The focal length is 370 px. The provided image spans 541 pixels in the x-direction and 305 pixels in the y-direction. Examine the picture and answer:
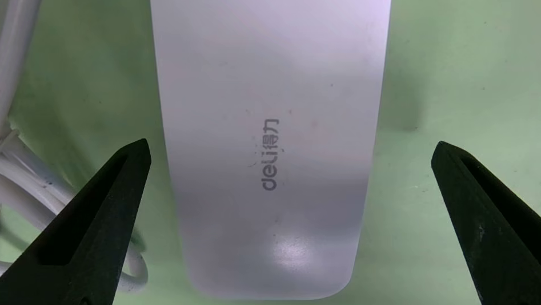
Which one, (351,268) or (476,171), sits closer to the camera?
(476,171)

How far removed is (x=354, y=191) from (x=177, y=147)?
0.054 meters

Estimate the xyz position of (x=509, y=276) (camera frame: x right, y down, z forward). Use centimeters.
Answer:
(5.1, 2.6, 7.8)

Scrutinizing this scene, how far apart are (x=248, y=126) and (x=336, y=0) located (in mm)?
39

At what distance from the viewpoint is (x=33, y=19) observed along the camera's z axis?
0.093 meters

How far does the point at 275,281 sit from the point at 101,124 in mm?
85

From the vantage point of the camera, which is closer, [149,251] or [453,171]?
[453,171]

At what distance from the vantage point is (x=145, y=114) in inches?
5.26

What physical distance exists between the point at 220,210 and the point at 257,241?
1.7 cm

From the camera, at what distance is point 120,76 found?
0.421 feet

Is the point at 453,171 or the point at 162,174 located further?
the point at 162,174

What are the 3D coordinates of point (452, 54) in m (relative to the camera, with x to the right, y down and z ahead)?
(0.061, -0.033, 0.127)

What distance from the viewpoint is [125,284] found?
147mm

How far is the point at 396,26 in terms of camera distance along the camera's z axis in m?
0.123

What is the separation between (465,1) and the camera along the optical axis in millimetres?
121

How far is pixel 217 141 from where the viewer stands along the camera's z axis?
0.345 ft

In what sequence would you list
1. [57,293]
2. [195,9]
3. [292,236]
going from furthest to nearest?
[292,236] → [195,9] → [57,293]

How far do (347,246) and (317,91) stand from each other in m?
0.054

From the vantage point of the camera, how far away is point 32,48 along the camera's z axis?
0.124 meters

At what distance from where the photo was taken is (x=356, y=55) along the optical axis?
0.098 meters

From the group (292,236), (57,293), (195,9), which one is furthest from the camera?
(292,236)

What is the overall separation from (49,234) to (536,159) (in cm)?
16.3

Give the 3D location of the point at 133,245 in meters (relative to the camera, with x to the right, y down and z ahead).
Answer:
(-0.059, 0.040, 0.156)
